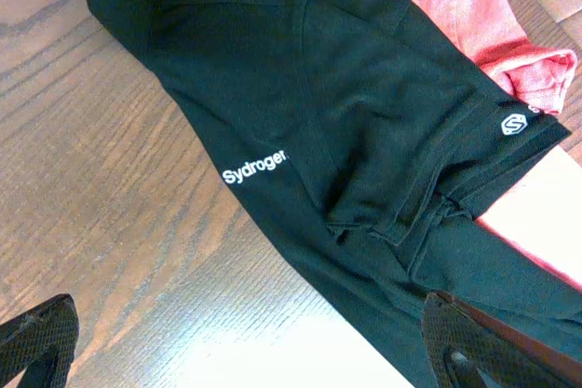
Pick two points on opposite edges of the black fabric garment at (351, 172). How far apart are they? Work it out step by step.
Physical size ≈ 22.2 cm
Edge pixels: (277, 248), (465, 58)
Apparent size = √((465 − 277)² + (248 − 58)²) = 267 px
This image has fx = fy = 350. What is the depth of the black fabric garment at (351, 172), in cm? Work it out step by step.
Depth = focal length × physical size ÷ apparent size = 350 × 22.2 ÷ 267 = 29.1 cm
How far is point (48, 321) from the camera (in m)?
0.085
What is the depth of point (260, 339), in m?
0.311
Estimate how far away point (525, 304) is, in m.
0.291
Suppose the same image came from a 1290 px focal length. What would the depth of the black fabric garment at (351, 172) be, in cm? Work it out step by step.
Depth = focal length × physical size ÷ apparent size = 1290 × 22.2 ÷ 267 = 107.3 cm
